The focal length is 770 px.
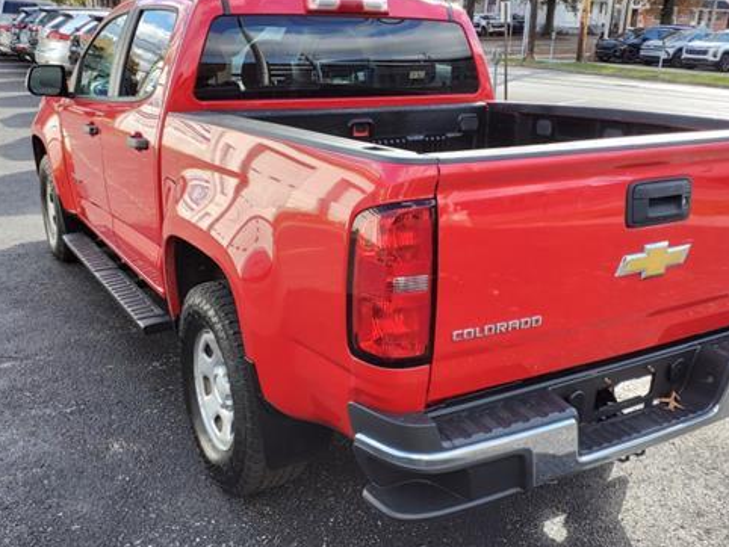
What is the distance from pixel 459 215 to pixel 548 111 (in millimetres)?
2209

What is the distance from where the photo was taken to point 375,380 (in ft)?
7.08

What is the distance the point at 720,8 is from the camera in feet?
199

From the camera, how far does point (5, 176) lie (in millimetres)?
9080

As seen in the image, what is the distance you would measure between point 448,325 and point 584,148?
0.66 meters

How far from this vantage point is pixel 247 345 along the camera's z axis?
2684 mm

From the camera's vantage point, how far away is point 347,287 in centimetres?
216

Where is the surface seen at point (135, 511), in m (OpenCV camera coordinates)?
(-0.91, 0.94, 3.05)

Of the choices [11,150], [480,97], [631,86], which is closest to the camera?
[480,97]

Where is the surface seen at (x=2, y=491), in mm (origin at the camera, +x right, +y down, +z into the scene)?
(-1481, 894, 3172)

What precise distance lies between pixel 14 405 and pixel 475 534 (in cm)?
240

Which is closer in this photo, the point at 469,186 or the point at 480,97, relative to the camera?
the point at 469,186

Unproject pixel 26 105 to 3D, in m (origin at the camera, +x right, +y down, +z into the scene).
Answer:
(-6.50, -3.24, 14.98)

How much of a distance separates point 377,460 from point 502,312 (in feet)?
1.82

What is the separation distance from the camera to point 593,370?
251 centimetres

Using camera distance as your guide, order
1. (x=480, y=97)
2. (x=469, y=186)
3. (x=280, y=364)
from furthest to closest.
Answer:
1. (x=480, y=97)
2. (x=280, y=364)
3. (x=469, y=186)

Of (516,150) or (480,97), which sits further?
(480,97)

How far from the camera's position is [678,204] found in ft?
7.97

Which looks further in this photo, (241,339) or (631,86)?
(631,86)

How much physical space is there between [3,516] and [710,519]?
278cm

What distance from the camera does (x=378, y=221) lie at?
6.69 feet

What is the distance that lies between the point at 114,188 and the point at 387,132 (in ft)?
5.04

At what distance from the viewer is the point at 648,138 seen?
7.96ft
